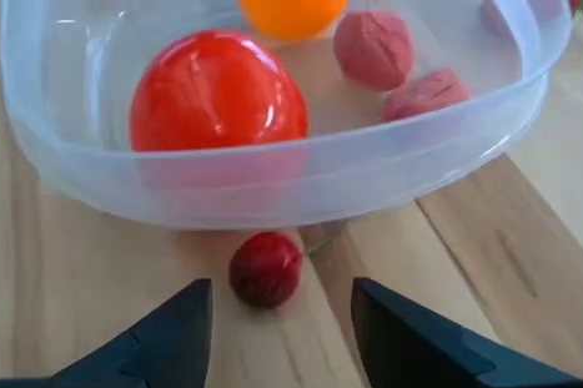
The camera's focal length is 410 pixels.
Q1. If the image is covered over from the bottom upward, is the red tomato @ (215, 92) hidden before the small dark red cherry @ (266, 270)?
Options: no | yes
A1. no

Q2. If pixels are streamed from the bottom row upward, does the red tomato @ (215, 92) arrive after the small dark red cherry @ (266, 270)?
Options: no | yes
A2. yes

